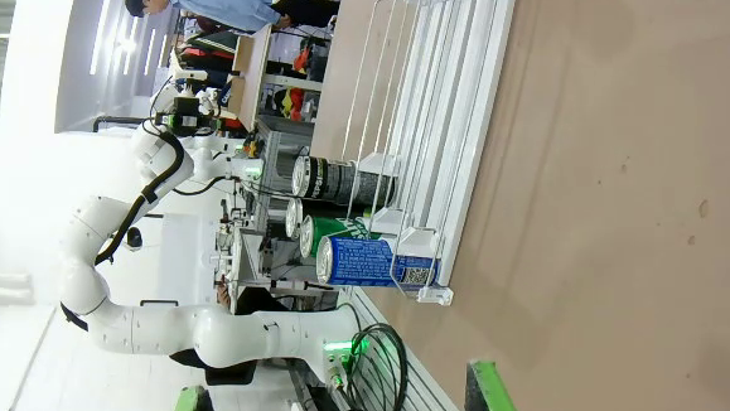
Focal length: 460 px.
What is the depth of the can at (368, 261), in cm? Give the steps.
True span ≈ 13.9 cm
Endpoints: (316, 259), (438, 266)
Span in pixels = √((438 - 316)² + (266 - 259)²) = 122 px
Distance = focal length × true span / span in pixels = 460 × 13.9 / 122 = 52.4 cm
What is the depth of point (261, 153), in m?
2.726
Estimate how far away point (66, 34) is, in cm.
297.6
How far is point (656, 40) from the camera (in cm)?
27.3
